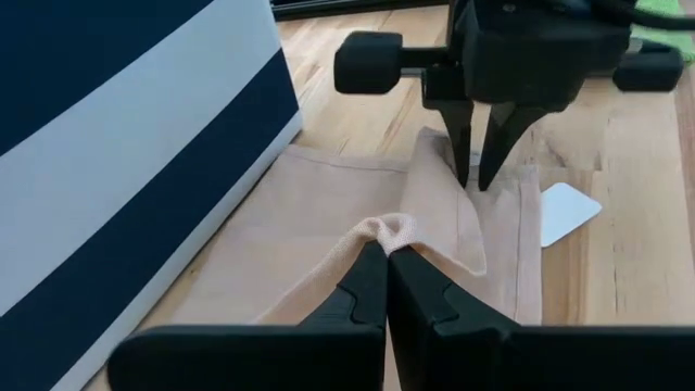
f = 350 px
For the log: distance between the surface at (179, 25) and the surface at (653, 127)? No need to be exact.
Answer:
roughly 0.34 m
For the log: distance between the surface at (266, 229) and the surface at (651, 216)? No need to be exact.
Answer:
roughly 0.27 m
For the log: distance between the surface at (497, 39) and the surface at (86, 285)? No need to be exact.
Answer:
roughly 0.26 m
